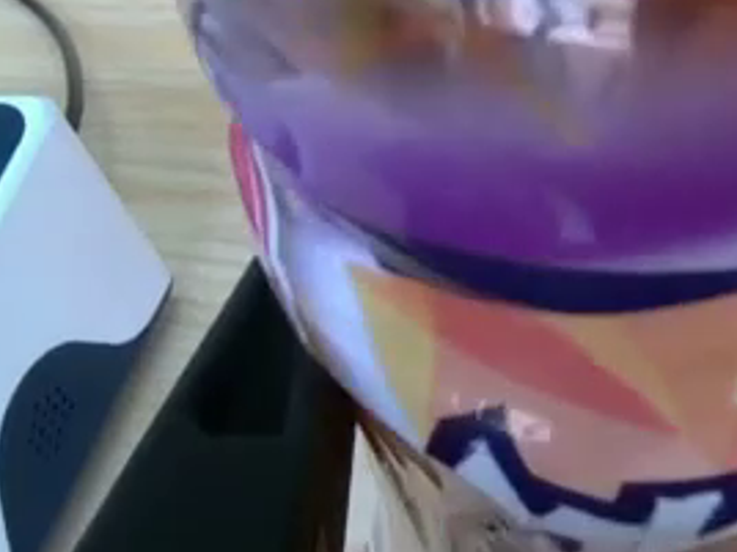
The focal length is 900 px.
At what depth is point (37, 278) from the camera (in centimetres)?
19.1

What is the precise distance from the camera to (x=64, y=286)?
198 millimetres

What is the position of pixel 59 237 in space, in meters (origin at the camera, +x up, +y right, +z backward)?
(0.008, -0.063, -0.196)

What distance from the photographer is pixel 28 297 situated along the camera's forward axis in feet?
0.62

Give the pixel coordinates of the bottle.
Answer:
[672,119]

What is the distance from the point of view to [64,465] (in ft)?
0.66

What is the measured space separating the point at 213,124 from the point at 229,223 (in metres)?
0.04

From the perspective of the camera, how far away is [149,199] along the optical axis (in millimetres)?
268

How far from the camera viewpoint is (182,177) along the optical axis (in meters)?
0.27

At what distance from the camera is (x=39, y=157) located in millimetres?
191

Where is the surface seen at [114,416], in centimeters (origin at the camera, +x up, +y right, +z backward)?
(-3.2, -5.7, -22.0)

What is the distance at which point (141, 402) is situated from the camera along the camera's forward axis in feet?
0.73
